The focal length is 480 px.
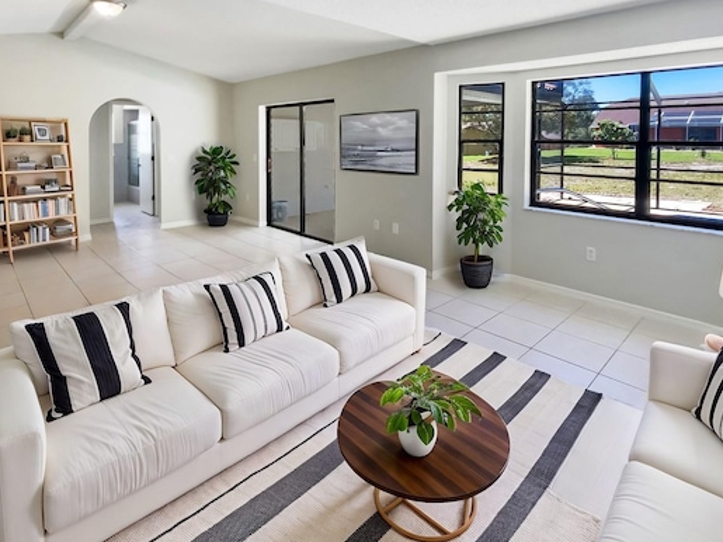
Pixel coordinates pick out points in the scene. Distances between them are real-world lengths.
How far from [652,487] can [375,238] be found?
450cm

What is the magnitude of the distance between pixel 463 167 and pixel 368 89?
1508 millimetres

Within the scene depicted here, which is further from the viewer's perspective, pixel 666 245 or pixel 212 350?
pixel 666 245

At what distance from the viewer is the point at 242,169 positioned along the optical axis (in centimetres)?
821

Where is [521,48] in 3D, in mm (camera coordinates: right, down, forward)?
(1376, -1920, 4140)

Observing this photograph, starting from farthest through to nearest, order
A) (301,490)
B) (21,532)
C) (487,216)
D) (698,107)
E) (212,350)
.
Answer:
(487,216)
(698,107)
(212,350)
(301,490)
(21,532)

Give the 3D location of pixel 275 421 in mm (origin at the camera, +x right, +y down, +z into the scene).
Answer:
(-430, 754, 2371)

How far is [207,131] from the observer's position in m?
8.09

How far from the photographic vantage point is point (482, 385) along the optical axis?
304cm

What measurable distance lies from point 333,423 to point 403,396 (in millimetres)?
762

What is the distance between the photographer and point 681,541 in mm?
1427

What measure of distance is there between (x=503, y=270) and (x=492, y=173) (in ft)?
3.47

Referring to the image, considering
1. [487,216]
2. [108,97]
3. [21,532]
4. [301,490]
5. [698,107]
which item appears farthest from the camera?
[108,97]

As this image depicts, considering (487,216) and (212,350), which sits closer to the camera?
(212,350)

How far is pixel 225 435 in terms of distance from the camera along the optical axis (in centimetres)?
212

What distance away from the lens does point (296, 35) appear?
16.8 feet

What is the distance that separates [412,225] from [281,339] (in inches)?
121

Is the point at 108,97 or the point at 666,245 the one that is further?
the point at 108,97

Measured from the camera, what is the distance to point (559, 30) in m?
3.89

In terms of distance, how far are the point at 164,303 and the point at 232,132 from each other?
21.5 feet

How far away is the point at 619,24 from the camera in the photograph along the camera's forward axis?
3.57m

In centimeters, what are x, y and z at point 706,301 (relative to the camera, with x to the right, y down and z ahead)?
(277, 24, 391)

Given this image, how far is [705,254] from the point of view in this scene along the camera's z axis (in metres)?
3.89
